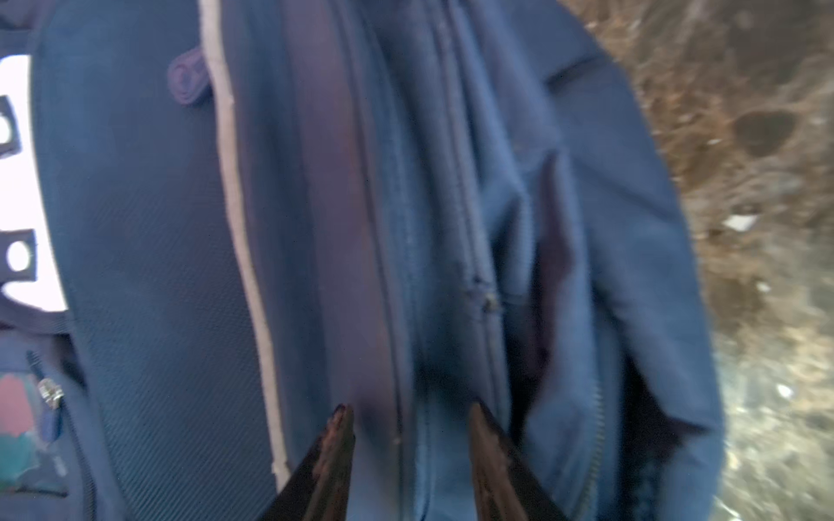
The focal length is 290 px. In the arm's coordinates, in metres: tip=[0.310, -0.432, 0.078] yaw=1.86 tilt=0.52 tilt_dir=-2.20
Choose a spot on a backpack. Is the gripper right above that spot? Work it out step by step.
Backpack: pixel (135, 226)
Going straight down, the gripper lands at: (410, 418)
Gap right in the image ≈ -0.128 m
Gap up in the image ≈ 0.060 m
Image right, in the arm's axes = (cos(yaw), sin(yaw)) = (cos(1.86), sin(1.86)) = (-0.285, 0.958)
Image up, in the arm's axes = (-sin(yaw), cos(yaw)) = (-0.958, -0.285)
Move = gap right · image right + gap up · image up = -0.128 · (-0.285, 0.958) + 0.060 · (-0.958, -0.285) = (-0.021, -0.140) m
Goal = tip + move = (0.310, -0.432) + (-0.021, -0.140) = (0.289, -0.572) m
Length of the move = √((-0.021)² + (-0.140)²) = 0.142 m
Lined up (within 0.02 m)? 0.142 ≥ 0.02, so no
